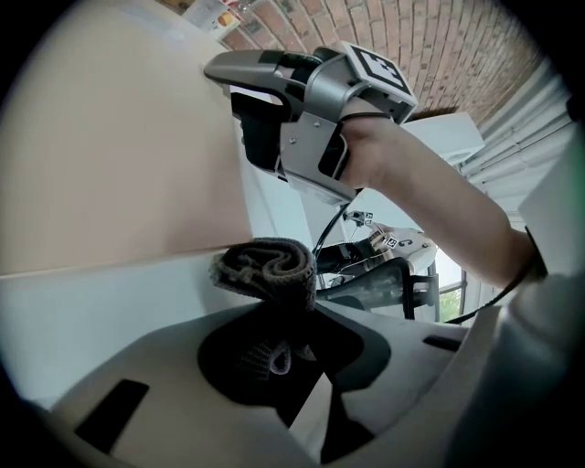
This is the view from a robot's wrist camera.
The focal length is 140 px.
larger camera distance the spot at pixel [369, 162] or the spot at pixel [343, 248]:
The spot at pixel [343, 248]
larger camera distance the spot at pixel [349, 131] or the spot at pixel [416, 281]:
The spot at pixel [416, 281]
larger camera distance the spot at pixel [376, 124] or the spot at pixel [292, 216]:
The spot at pixel [292, 216]
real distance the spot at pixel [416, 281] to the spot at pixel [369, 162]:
25.5 inches
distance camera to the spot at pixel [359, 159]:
3.7 inches
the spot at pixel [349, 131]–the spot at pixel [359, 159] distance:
0.9 inches
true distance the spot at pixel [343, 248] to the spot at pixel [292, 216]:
28.3 inches
